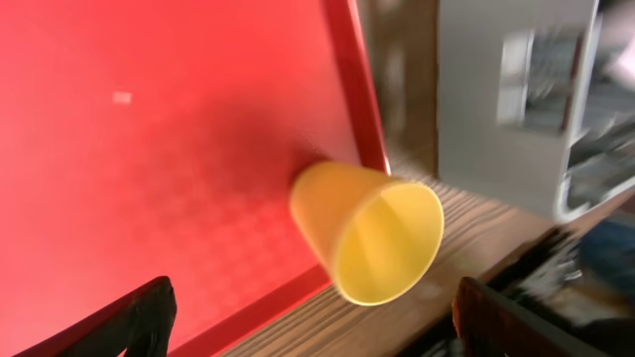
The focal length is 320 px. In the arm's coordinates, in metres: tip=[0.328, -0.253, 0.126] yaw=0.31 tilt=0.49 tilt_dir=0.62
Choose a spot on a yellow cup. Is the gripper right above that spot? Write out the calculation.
Yellow cup: pixel (360, 201)
Going straight down, the gripper lands at: (223, 174)
Error right in the picture ≈ 0.049 m
Error up in the picture ≈ 0.002 m
Picture right, in the arm's axes = (cos(yaw), sin(yaw)) = (cos(0.31), sin(0.31)) = (0.952, 0.305)
Picture up, in the arm's axes = (-sin(yaw), cos(yaw)) = (-0.305, 0.952)
Move = error right × picture right + error up × picture up = 0.049 × (0.952, 0.305) + 0.002 × (-0.305, 0.952) = (0.046, 0.017) m
Goal = tip + move = (0.328, -0.253) + (0.046, 0.017) = (0.374, -0.236) m
Length of the move = √(0.046² + 0.017²) = 0.049 m
Lined up (within 0.02 m)? 0.049 ≥ 0.02, so no
